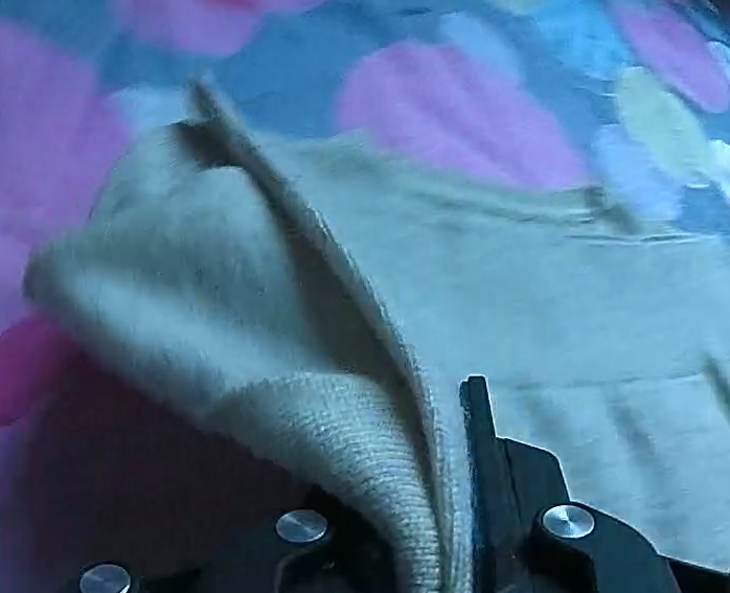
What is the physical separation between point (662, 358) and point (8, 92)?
1.060 feet

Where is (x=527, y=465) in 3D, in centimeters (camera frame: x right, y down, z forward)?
(2.4, 2.6, 9.4)

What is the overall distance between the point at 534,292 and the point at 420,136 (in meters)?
0.10

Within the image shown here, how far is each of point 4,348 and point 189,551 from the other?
84mm

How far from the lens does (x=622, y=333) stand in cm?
29.4

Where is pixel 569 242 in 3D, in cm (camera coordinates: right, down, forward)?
(10.3, -2.7, 31.1)

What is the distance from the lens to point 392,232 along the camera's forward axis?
262mm

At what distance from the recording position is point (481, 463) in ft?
0.30

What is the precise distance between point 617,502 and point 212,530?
162 millimetres

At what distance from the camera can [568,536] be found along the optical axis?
0.249 feet

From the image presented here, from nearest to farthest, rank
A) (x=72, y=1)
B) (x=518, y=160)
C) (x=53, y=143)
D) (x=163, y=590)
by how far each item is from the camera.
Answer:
(x=163, y=590) < (x=53, y=143) < (x=72, y=1) < (x=518, y=160)

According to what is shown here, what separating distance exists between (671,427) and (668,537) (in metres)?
0.06

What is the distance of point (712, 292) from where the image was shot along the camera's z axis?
34.3cm

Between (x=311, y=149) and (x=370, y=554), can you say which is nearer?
(x=370, y=554)

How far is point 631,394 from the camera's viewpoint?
27.6 centimetres

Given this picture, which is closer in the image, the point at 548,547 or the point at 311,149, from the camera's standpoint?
the point at 548,547

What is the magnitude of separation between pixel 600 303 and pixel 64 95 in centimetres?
26.2

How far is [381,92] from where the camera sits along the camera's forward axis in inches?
12.25

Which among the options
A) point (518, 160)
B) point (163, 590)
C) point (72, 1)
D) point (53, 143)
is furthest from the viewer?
point (518, 160)

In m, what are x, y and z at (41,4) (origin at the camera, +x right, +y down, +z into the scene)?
(-0.151, -0.127, 0.243)

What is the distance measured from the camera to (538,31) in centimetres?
40.3

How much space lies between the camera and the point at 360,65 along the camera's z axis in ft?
1.03
